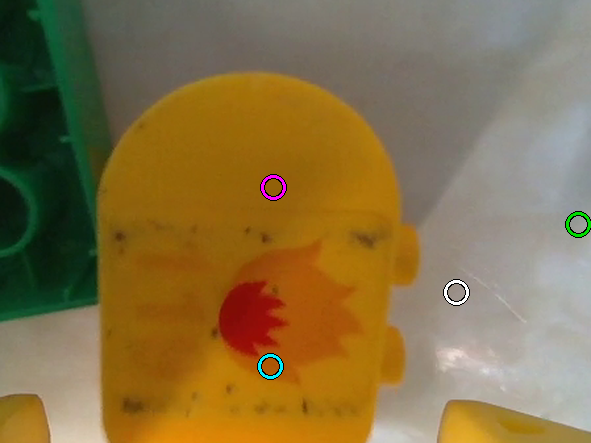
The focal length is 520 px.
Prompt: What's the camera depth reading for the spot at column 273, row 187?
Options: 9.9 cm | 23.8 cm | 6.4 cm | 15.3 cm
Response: 6.4 cm

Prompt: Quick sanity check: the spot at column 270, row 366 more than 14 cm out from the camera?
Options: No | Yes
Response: No

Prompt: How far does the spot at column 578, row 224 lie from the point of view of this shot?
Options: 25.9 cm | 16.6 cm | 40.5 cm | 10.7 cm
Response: 10.7 cm

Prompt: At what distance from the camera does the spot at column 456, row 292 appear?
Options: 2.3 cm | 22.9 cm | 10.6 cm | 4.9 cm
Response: 10.6 cm

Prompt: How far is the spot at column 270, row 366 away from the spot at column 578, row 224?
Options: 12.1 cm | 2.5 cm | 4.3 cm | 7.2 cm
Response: 7.2 cm

